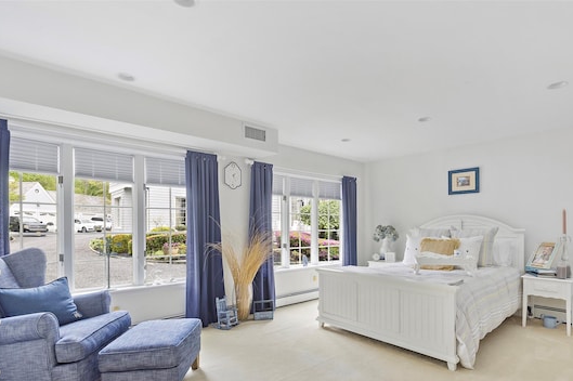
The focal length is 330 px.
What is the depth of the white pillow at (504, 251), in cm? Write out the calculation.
Edge pixels: (503, 238), (503, 266)
True size ≈ 36.0 cm
Apparent size = 266 - 238 = 28 px
Distance from the camera = focal length × true size / apparent size = 330 × 36.0 / 28 = 424.3 cm
